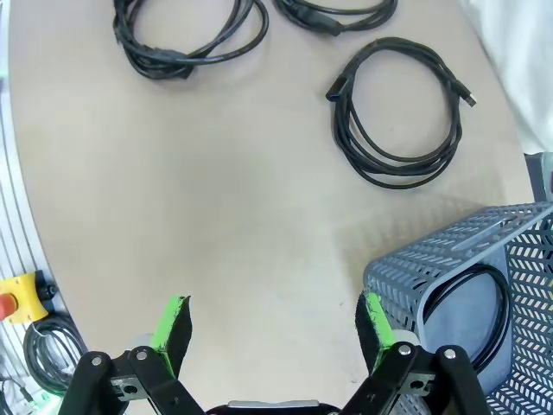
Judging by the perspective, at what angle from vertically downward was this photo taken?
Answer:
6°
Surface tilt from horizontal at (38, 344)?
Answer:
20°
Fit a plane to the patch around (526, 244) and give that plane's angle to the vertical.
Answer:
3°
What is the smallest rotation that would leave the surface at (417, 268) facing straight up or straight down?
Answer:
84°
